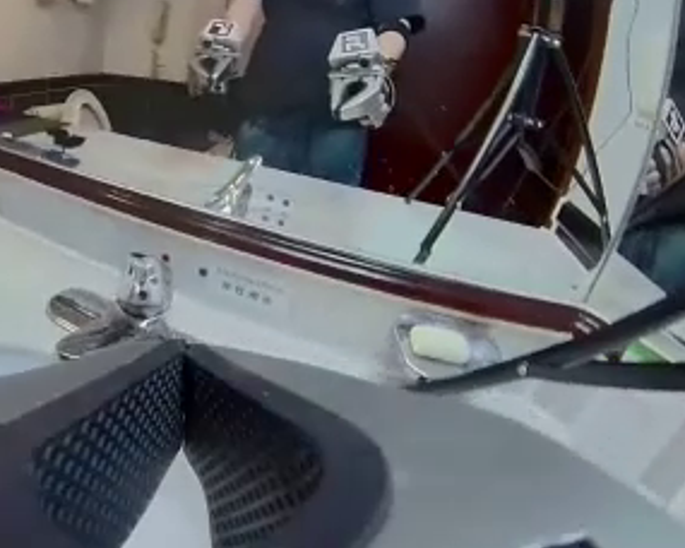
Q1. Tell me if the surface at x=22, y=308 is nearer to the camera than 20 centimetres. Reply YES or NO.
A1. NO

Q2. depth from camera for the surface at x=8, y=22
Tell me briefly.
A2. 77.2 centimetres or so.

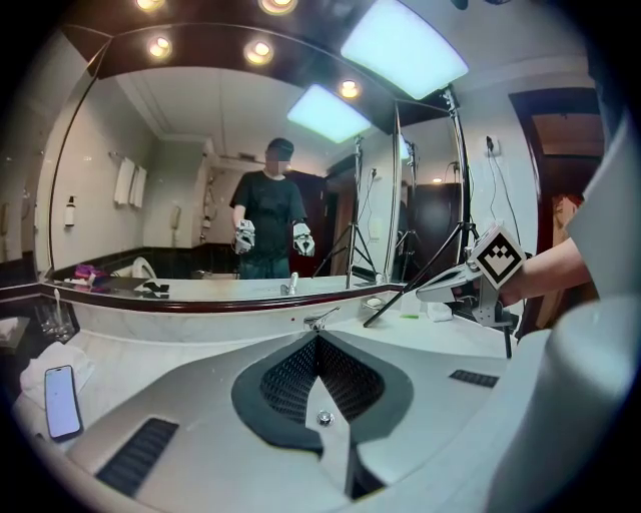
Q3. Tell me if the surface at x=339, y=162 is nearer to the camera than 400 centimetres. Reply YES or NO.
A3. YES

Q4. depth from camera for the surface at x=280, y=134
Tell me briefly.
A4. 145.6 centimetres or so.

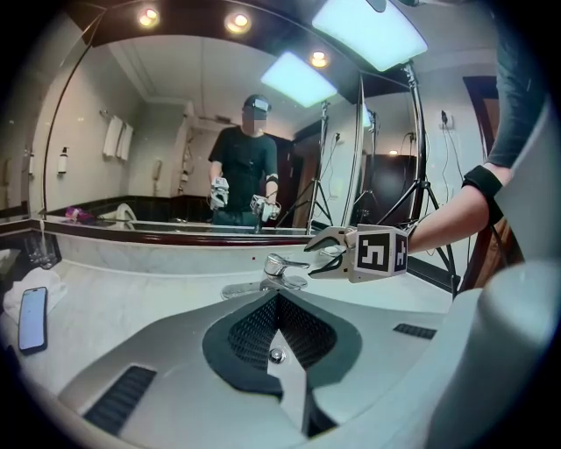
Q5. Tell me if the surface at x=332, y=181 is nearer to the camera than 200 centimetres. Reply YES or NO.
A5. YES

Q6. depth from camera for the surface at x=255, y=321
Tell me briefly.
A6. 7.3 centimetres or so.

